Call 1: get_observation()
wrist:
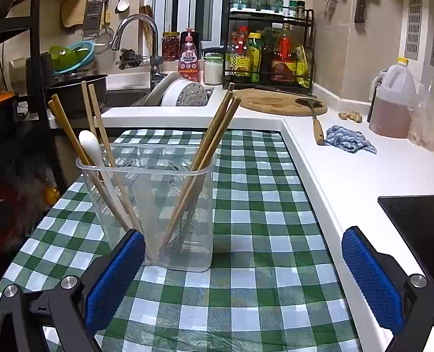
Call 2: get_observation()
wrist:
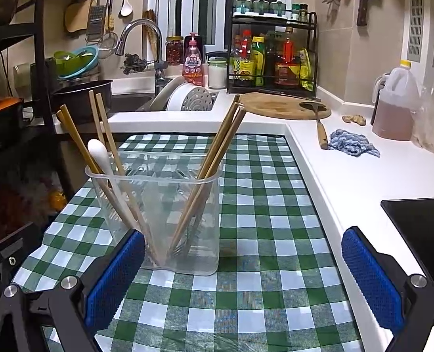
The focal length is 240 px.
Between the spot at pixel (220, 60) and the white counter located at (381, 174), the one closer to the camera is the white counter located at (381, 174).
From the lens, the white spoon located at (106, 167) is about 26 cm away.
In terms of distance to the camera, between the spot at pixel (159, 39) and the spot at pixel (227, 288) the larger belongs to the spot at pixel (159, 39).
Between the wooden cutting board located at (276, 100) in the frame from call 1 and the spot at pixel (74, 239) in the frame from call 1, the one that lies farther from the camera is the wooden cutting board located at (276, 100) in the frame from call 1.
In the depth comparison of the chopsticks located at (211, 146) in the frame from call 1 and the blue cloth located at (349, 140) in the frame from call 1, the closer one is the chopsticks.
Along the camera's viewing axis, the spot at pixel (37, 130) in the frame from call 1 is 69 cm out.
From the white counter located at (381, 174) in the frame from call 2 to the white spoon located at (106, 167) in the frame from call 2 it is 49 cm.
